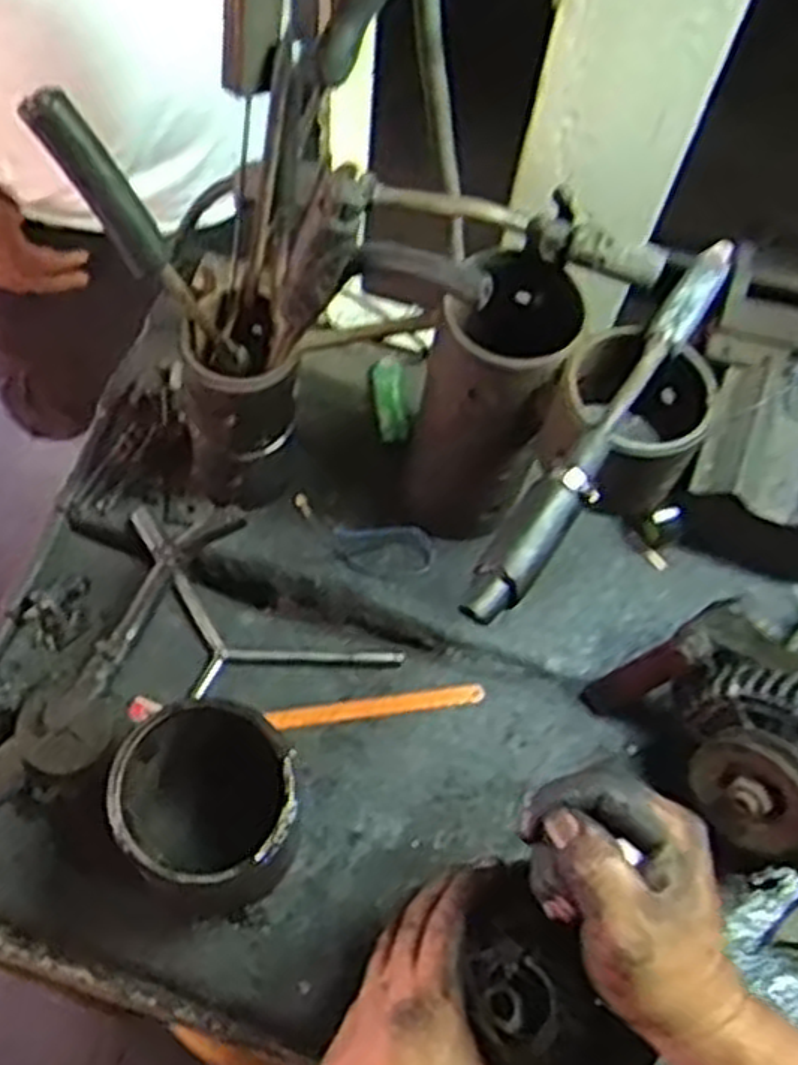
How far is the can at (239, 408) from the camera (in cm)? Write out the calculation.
Opposite edges: (185, 322), (263, 506)
Real size ≈ 14.3 cm
Size in the image = √((263 - 185)² + (506 - 322)²) = 200 px
Focal length ≈ 1020 px
Distance = focal length · real size / size in the image = 1020 · 14.3 / 200 = 72.9 cm
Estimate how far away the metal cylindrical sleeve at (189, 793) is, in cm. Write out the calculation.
Opposite edges: (203, 700), (203, 915)
Real size ≈ 13.8 cm
Size in the image = 915 - 700 = 215 px
Distance = focal length · real size / size in the image = 1020 · 13.8 / 215 = 65.5 cm
